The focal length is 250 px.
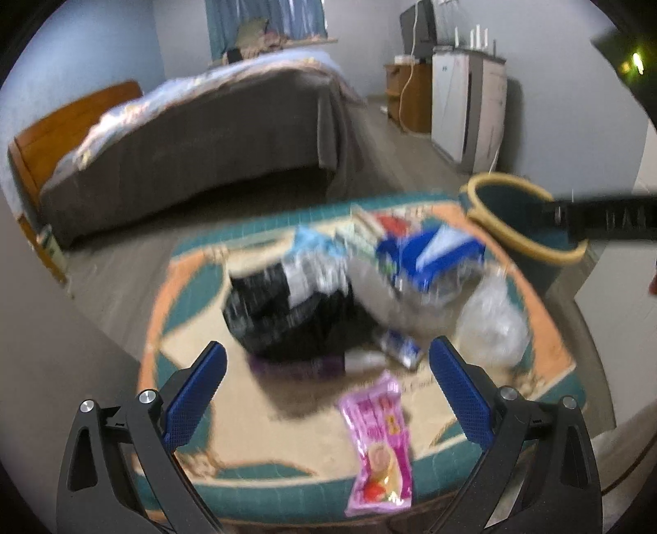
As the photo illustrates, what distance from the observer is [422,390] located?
8.09 inches

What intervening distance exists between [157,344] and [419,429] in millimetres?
315

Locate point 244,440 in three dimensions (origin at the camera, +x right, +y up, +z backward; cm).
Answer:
(-7.7, -15.5, -18.6)

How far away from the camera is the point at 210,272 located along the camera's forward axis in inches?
13.57

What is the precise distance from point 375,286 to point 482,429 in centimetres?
15.1

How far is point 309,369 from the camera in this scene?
212 mm

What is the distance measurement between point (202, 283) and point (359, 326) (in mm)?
237

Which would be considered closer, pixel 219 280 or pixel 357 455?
pixel 357 455

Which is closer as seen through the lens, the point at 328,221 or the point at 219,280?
the point at 219,280

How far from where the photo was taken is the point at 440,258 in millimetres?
224

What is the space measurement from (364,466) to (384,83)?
345.9 cm

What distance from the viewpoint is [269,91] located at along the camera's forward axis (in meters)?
0.63

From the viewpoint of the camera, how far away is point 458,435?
0.538 feet

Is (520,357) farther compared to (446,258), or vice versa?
(446,258)

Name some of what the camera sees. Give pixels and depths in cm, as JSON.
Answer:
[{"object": "pink wrapper", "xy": [380, 447], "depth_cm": 15.7}, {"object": "bin", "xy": [521, 213], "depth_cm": 43.4}, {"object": "black bag", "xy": [283, 316], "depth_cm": 19.9}]

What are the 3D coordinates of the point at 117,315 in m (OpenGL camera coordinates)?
(-0.696, -0.145, -0.607)

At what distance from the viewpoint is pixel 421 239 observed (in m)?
0.26

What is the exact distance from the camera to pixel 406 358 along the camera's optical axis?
222mm
